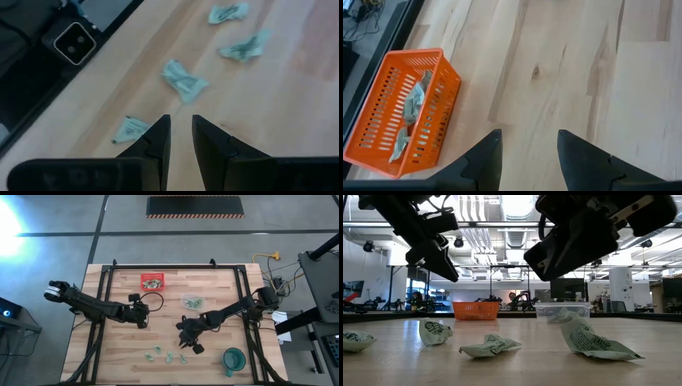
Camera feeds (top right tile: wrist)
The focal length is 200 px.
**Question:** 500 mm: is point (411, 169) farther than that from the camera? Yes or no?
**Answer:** No

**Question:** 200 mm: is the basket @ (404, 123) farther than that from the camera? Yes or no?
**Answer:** Yes

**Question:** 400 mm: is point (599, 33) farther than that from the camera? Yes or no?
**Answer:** No

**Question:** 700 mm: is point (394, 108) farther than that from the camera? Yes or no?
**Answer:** No

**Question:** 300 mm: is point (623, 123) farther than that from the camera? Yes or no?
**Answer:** No

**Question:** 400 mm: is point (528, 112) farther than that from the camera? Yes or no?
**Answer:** No

